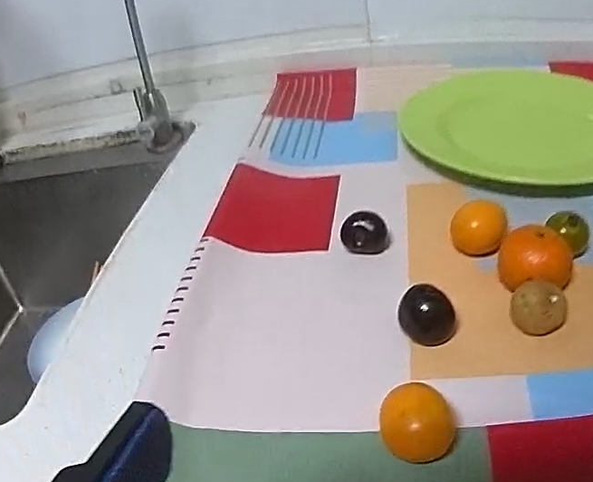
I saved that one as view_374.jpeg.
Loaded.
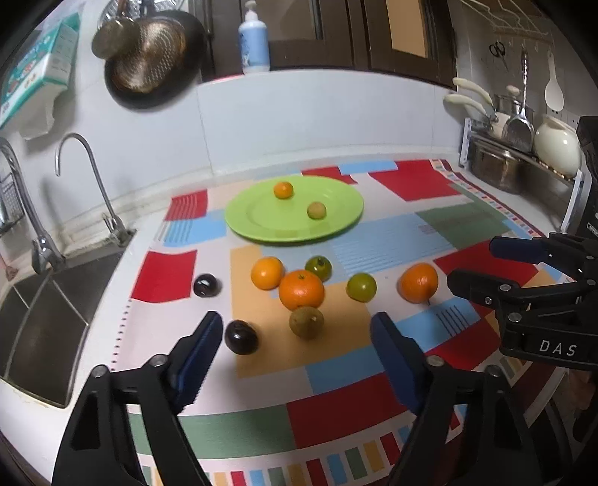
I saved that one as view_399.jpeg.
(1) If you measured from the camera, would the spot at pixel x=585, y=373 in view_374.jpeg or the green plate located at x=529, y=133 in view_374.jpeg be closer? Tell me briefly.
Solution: The spot at pixel x=585, y=373 in view_374.jpeg is in front.
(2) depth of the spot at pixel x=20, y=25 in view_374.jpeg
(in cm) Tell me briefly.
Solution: Roughly 60.5 cm.
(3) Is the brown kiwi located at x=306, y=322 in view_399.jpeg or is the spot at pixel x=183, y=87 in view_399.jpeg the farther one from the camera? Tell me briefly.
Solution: The more distant is the spot at pixel x=183, y=87 in view_399.jpeg.
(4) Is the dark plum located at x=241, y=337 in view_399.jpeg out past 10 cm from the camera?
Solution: yes
